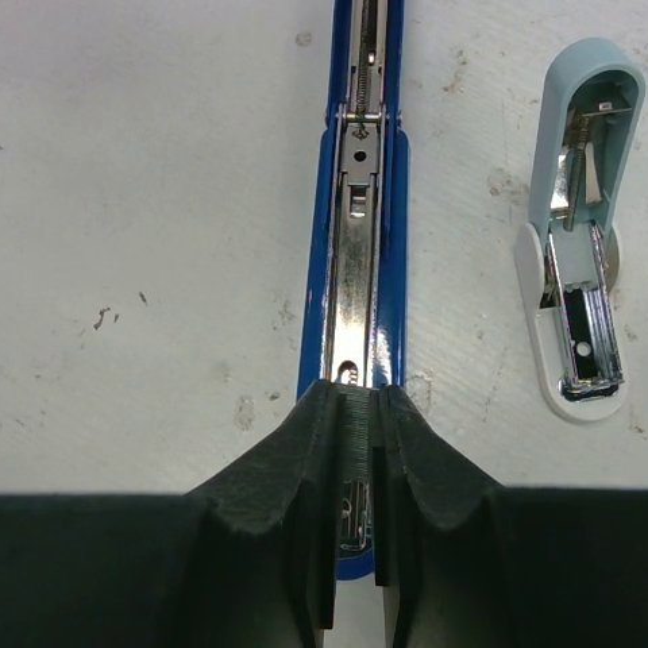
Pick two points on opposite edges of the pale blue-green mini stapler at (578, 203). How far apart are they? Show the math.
True size: about 11.2 cm
Edge pixels: (563, 418), (591, 38)
Size in the image = sqrt((591 - 563)^2 + (418 - 38)^2) = 381 px
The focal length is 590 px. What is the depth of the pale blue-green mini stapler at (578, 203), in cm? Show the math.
Depth = focal length * true size / size in the image = 590 * 11.2 / 381 = 17.3 cm
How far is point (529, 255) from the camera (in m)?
0.191
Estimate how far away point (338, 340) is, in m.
0.167
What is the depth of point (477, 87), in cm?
22.1
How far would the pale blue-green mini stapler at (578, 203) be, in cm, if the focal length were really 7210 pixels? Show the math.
Depth = focal length * true size / size in the image = 7210 * 11.2 / 381 = 211.9 cm
